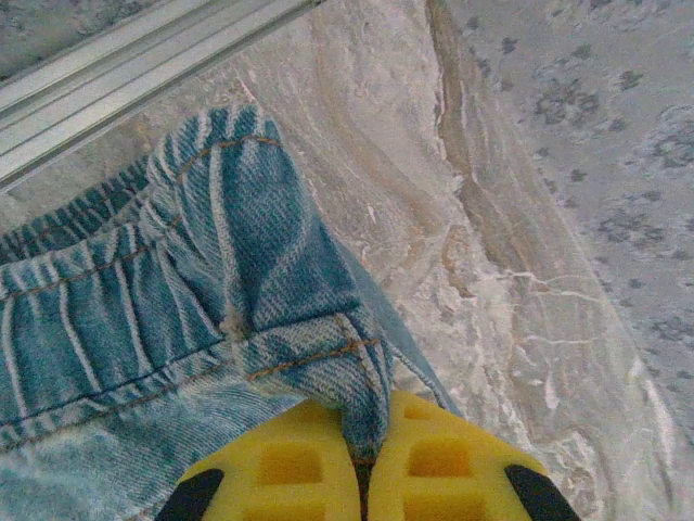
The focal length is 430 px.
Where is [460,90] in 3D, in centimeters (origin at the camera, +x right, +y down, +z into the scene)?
(7.9, -12.4, 30.8)

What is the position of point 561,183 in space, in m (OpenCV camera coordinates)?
(0.173, -0.064, 0.350)

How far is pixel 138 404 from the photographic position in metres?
0.180

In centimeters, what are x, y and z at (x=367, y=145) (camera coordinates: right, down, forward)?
(1.0, -7.4, 27.5)

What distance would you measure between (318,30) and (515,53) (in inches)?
5.81

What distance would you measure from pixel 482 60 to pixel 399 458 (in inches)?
12.73

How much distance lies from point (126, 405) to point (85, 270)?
62 mm

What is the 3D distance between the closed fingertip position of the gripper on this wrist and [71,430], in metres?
0.144

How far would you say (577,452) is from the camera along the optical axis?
0.358 metres

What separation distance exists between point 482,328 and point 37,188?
0.284 meters

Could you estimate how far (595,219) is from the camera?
353 millimetres

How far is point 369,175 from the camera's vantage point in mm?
276

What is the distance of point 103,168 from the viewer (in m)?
0.212

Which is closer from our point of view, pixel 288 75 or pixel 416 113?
pixel 288 75

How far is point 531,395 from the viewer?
336 millimetres

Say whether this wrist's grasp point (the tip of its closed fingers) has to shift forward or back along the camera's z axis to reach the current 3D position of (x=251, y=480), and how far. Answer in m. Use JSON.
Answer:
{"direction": "back", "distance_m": 0.032}

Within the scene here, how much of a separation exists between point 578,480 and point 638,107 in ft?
0.978

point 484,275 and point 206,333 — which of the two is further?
point 484,275

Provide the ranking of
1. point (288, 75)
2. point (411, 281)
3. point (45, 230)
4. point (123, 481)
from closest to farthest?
point (123, 481), point (45, 230), point (288, 75), point (411, 281)

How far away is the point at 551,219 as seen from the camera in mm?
347

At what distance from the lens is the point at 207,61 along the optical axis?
23.5 cm

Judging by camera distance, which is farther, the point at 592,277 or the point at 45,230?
the point at 592,277

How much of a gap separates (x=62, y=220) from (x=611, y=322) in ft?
1.371

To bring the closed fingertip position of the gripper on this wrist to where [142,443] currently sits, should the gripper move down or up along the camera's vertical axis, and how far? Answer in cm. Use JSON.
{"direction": "down", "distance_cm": 4.2}

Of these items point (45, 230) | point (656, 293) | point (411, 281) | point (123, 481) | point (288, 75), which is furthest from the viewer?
point (656, 293)

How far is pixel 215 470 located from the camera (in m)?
0.063

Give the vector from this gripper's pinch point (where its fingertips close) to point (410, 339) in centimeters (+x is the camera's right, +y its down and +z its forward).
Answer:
(3.7, 1.6, 18.6)
